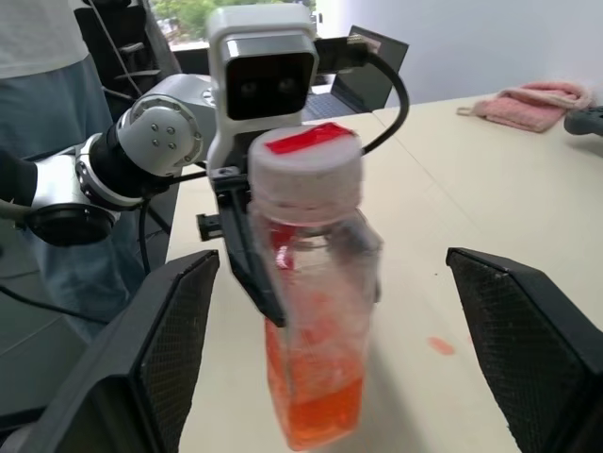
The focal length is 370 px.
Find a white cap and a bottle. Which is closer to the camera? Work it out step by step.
White cap: pixel (304, 176), depth ≈ 11.9 cm
Bottle: pixel (317, 392), depth ≈ 18.6 cm
Comparison: 11.9 < 18.6
Closer to the camera: white cap
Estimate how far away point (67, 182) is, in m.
0.311
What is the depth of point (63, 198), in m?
0.306
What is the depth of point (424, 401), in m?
0.298
